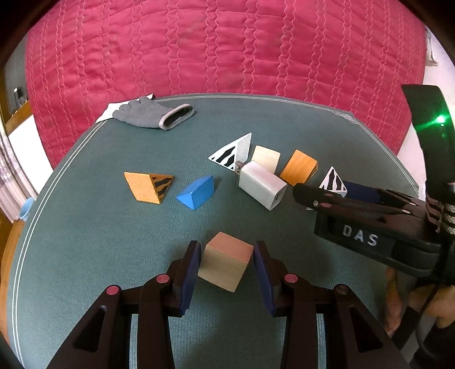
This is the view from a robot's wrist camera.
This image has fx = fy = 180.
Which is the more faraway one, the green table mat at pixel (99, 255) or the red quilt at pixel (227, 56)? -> Probably the red quilt.
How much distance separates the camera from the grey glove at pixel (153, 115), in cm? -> Its depth is about 27.5 cm.
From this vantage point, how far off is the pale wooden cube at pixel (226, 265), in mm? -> It's roughly 109 mm from the lens.
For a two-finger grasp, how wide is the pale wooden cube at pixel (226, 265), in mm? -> Just about 30 mm.
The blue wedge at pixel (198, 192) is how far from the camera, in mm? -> 155 mm or so.
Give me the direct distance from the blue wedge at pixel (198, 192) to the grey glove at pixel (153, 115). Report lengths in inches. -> 8.7 in
